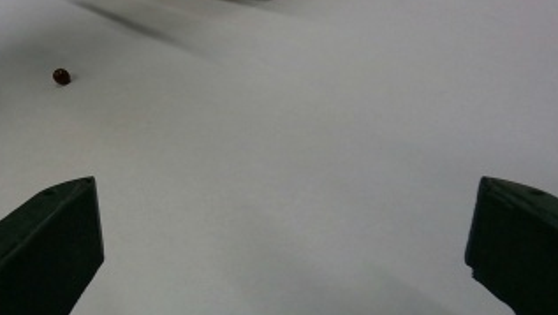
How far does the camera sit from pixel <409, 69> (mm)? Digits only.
211

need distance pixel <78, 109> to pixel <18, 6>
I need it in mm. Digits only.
290

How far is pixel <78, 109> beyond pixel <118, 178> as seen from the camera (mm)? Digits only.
51

